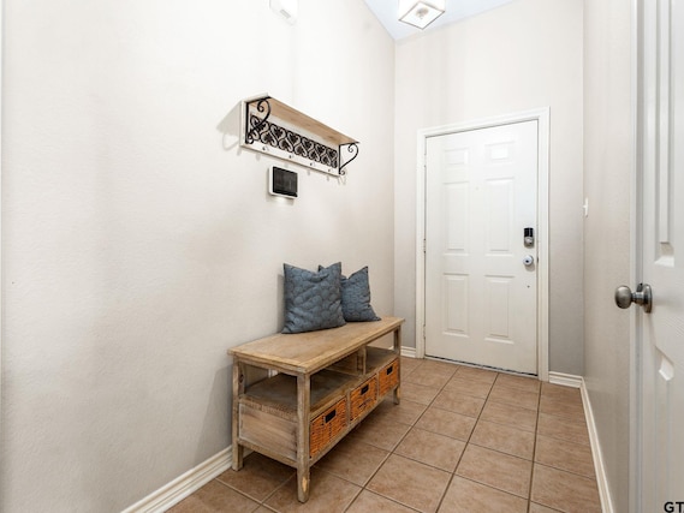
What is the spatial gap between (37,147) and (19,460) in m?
0.94

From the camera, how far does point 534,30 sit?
272 cm

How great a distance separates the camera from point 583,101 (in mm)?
2512

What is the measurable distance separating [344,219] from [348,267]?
376 millimetres

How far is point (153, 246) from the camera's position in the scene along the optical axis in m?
1.32

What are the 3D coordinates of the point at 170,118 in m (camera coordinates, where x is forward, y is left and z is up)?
(1.38, 0.71, 0.57)

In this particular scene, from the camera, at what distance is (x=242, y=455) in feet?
5.31

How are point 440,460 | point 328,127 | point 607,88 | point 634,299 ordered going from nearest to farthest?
point 634,299 < point 607,88 < point 440,460 < point 328,127

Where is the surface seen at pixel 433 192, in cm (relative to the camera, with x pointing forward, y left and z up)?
(317, -85, 60)

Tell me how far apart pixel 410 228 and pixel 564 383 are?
1.78 m

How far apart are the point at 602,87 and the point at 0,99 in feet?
7.18

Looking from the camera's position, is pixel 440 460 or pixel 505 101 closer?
pixel 440 460

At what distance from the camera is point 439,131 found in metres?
3.11

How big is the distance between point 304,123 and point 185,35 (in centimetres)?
75

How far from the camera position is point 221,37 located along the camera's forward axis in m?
1.59

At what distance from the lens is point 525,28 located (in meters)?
2.74

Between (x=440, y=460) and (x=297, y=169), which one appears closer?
(x=440, y=460)

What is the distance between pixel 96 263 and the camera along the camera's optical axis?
115cm

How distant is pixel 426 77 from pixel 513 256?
1.84 m

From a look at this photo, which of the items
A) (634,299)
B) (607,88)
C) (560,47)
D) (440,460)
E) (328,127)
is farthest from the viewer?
(560,47)

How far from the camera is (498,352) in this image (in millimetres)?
2889

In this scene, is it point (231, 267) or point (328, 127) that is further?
point (328, 127)

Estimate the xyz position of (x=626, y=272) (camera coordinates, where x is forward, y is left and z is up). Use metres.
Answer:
(1.03, -0.86, -0.05)
